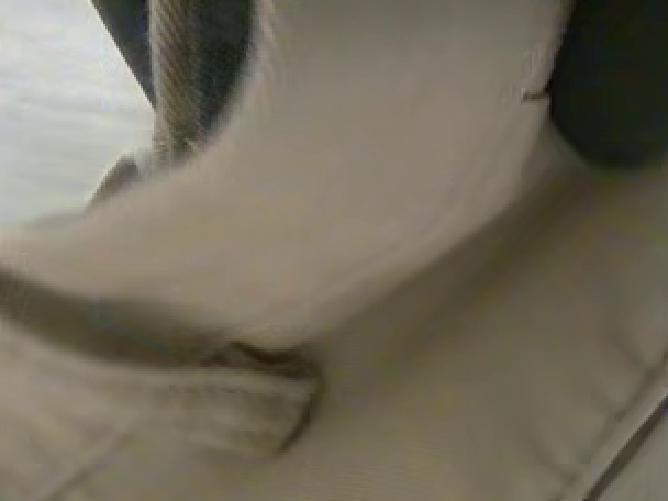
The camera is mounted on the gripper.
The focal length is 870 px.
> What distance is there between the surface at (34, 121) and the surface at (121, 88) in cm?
approximately 7 centimeters
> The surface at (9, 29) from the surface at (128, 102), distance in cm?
approximately 10 centimeters
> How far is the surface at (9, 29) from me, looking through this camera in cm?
approximately 67 centimeters
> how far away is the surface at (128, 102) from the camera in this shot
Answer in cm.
approximately 69 centimeters
